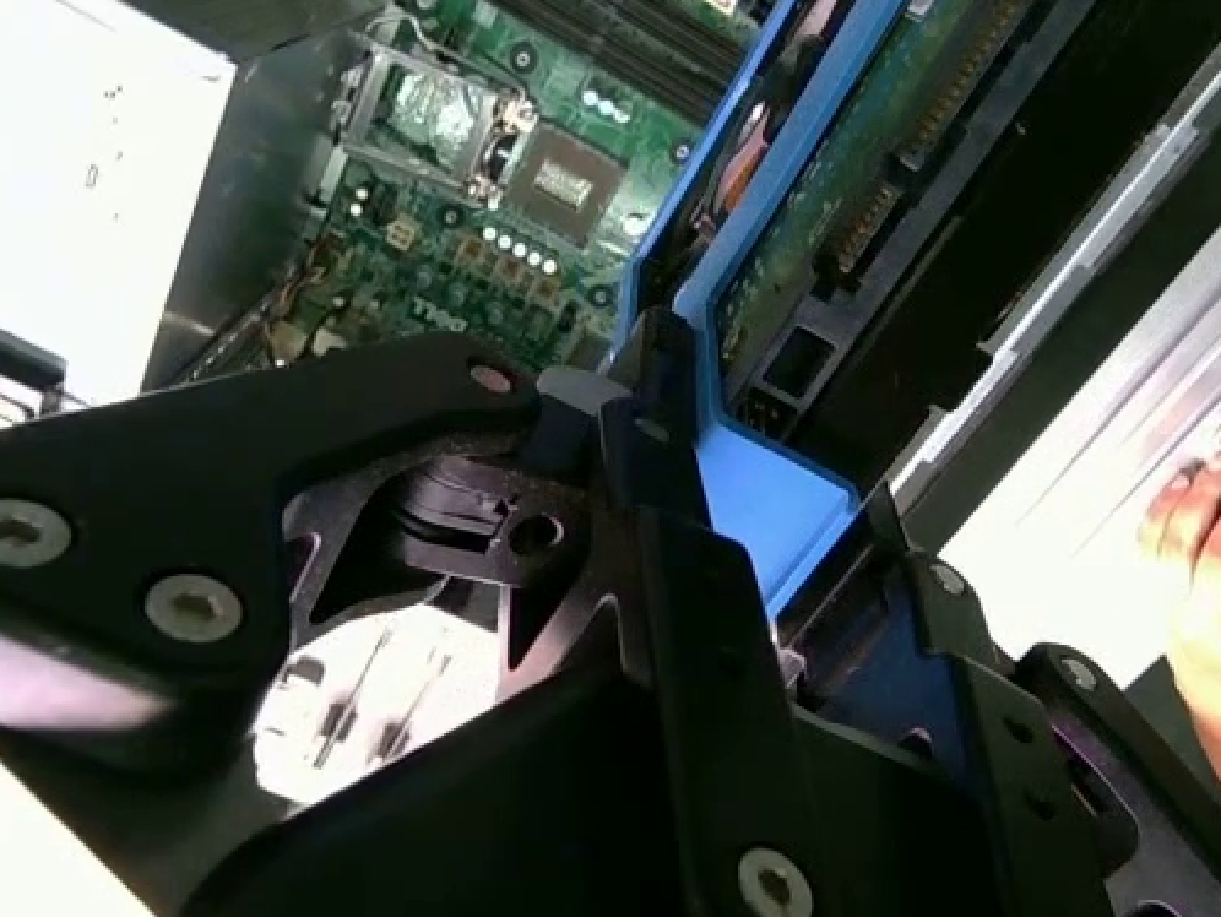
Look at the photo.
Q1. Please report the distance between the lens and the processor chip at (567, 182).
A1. 41.6 cm

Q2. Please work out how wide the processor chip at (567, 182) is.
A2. 4.0 cm

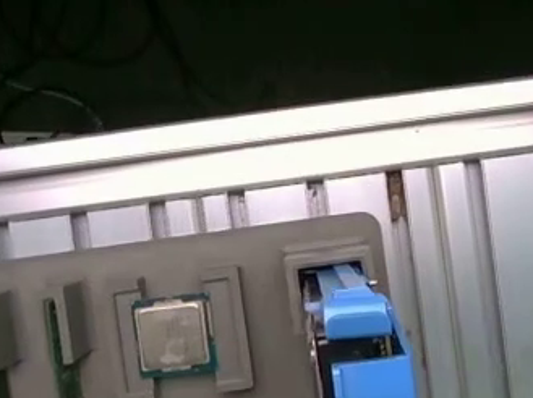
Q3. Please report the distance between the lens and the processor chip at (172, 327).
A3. 30.0 cm

